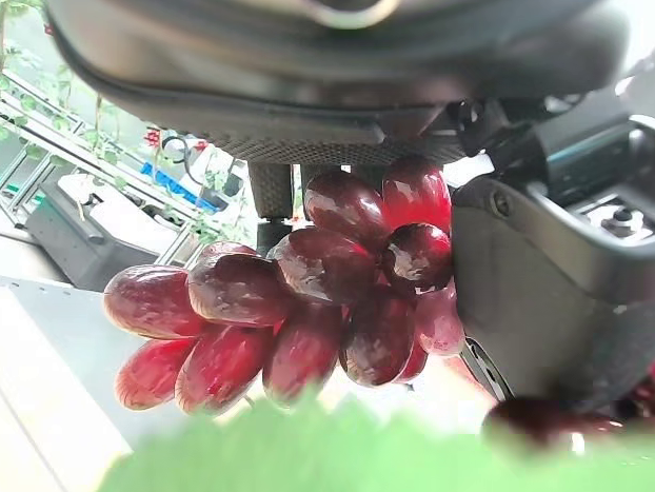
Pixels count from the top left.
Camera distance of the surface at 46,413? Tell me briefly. Depth: 30.8 cm.
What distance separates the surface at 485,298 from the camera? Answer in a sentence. It's 7.4 cm away.
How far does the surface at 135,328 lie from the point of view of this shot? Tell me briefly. 9.3 cm from the camera.
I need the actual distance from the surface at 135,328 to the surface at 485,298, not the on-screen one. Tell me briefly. Roughly 9.4 cm in a straight line.
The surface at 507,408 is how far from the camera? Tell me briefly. Around 7.4 cm.
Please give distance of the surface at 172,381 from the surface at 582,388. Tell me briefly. roughly 10.4 cm
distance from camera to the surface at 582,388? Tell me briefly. 6.0 cm from the camera.
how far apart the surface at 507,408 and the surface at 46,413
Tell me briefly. Best guess: 40.7 cm.
